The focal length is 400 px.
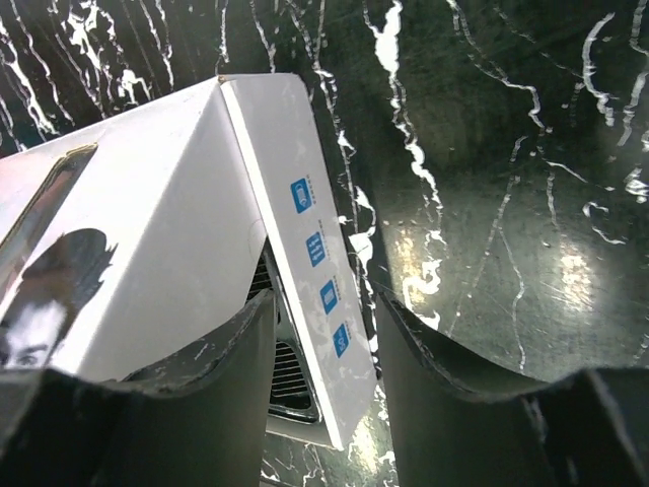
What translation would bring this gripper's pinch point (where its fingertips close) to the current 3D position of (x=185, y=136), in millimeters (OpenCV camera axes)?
(-53, -62, 2)

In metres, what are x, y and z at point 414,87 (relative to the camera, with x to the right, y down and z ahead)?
(0.041, -0.076, 0.189)

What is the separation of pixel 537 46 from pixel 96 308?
187 mm

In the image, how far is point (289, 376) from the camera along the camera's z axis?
0.225m

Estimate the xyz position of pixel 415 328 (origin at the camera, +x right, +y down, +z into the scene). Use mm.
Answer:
(23, 21, 105)

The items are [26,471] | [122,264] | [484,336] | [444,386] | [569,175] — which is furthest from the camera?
[484,336]

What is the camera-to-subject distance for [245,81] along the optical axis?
0.558 ft

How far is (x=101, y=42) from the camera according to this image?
0.272 metres

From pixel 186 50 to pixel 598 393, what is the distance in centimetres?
27.2

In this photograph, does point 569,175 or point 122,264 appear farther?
point 569,175

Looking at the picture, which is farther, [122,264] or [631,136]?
[631,136]

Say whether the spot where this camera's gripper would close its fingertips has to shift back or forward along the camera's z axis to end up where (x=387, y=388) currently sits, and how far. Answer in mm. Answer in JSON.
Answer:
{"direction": "back", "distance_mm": 26}

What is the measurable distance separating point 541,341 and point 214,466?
7.53 inches

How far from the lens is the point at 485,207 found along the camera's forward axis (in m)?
0.195

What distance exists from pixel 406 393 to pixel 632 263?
0.144 metres

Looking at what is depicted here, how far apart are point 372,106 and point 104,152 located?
0.437 ft

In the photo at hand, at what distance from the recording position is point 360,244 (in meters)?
0.239

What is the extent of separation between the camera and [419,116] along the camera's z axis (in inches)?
7.60

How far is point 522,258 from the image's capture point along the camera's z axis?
0.645 ft

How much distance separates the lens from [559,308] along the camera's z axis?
198mm

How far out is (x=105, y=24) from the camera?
0.264m

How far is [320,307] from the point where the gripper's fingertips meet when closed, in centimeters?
6.6

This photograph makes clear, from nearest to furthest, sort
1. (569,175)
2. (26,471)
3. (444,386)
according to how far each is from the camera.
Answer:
(26,471) → (444,386) → (569,175)

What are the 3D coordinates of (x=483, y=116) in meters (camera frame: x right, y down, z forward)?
(0.070, -0.060, 0.180)

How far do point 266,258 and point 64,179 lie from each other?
10.9cm

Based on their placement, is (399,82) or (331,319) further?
(331,319)

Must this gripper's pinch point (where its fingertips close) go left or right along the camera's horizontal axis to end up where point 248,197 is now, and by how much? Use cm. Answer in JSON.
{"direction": "left", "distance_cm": 3.4}
